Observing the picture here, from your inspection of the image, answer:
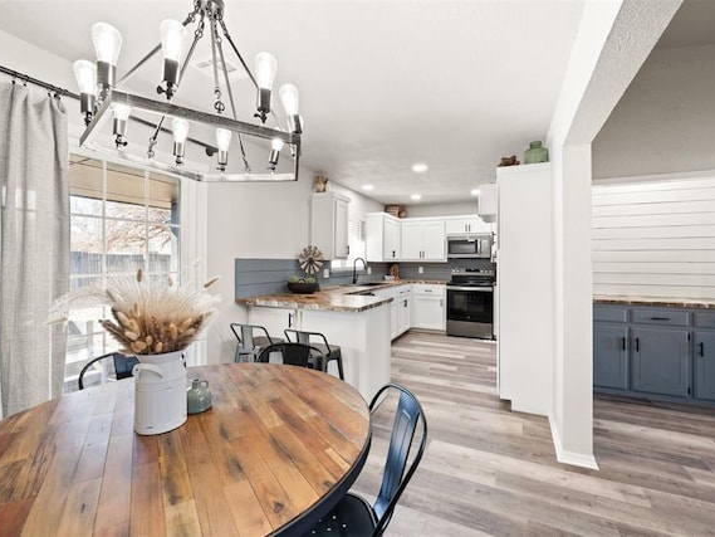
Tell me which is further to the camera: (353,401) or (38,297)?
(38,297)

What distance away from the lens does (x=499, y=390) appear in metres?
2.91

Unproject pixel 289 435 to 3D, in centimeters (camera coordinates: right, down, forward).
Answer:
(-21, 52, 105)

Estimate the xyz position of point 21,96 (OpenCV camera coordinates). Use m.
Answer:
(-1.69, -0.87, 1.77)

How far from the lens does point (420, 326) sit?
5957 mm

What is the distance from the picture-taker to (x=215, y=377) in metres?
1.59

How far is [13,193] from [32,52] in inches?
32.1

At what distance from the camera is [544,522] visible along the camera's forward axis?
160cm

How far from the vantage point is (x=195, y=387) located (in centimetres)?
126

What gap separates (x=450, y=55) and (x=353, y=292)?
2.94 meters

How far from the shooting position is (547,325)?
106 inches

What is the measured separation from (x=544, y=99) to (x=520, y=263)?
48.3 inches

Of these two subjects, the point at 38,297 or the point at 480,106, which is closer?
the point at 38,297

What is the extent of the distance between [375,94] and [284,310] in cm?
189

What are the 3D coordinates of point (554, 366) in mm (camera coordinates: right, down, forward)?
(1521, 753, 2540)

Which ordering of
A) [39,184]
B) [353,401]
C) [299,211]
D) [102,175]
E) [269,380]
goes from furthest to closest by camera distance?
[299,211], [102,175], [39,184], [269,380], [353,401]

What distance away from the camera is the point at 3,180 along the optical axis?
174 centimetres

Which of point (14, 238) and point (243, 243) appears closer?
point (14, 238)

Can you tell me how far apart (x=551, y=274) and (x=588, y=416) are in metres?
1.07

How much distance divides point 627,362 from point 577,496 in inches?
69.2

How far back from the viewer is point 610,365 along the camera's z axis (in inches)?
118

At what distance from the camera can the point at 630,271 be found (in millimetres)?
3251

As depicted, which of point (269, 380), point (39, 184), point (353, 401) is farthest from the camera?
point (39, 184)
